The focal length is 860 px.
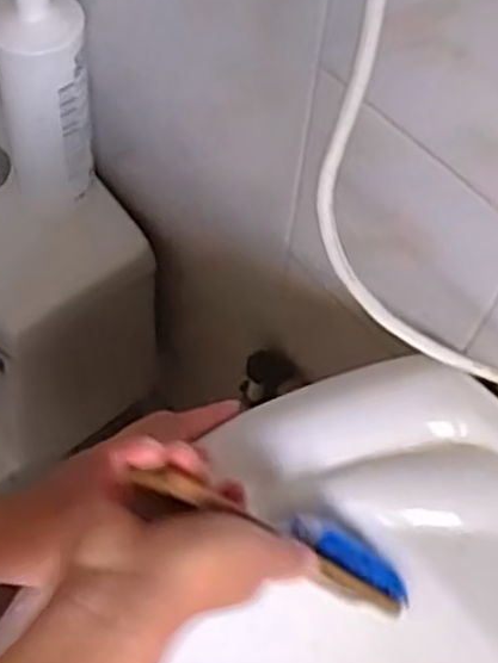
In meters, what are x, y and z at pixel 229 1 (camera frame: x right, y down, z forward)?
(-0.011, -0.197, 0.498)

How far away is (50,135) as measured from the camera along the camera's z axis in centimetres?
69.2

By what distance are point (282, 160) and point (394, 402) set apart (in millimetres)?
179

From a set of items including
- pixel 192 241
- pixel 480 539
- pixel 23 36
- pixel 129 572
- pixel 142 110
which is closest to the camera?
pixel 129 572

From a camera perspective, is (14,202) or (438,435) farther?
(14,202)

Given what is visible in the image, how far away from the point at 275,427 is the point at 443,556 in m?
0.116

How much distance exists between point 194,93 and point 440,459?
11.97 inches

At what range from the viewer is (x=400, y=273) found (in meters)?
0.526

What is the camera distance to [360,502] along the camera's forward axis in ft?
1.646

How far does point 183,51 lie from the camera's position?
588 mm

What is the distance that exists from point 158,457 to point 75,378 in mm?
544

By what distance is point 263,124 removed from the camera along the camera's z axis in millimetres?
561

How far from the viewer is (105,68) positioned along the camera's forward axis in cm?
67.8

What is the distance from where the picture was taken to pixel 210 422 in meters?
0.521

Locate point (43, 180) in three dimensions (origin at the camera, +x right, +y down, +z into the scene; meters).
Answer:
(-0.185, -0.136, 0.755)

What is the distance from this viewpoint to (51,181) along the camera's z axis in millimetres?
752

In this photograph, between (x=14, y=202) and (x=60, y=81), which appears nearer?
(x=60, y=81)

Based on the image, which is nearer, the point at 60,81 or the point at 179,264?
the point at 60,81

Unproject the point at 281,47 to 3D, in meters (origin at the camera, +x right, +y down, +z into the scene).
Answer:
(0.019, -0.164, 0.484)

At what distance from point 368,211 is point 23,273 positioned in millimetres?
399

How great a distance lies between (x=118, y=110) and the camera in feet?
2.323

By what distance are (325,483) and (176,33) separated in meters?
0.316

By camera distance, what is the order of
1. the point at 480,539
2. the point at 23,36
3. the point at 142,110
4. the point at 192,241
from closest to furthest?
1. the point at 480,539
2. the point at 23,36
3. the point at 142,110
4. the point at 192,241
